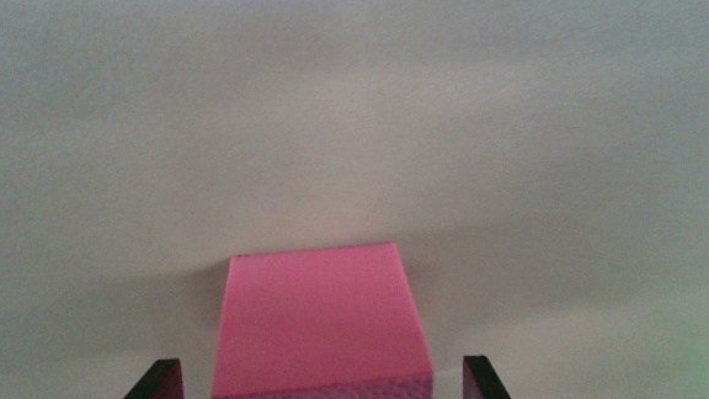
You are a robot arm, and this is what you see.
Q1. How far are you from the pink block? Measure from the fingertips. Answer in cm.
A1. approximately 3.9 centimeters

